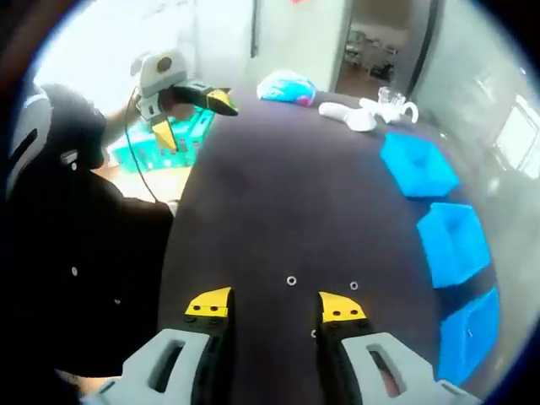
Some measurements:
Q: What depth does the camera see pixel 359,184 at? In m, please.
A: 0.255 m
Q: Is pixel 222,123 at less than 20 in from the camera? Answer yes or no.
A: yes
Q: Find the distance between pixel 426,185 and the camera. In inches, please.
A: 8.8 in
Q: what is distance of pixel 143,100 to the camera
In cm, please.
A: 16.1 cm
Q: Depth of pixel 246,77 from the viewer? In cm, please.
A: 127.5 cm
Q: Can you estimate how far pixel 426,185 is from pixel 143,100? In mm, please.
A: 454 mm
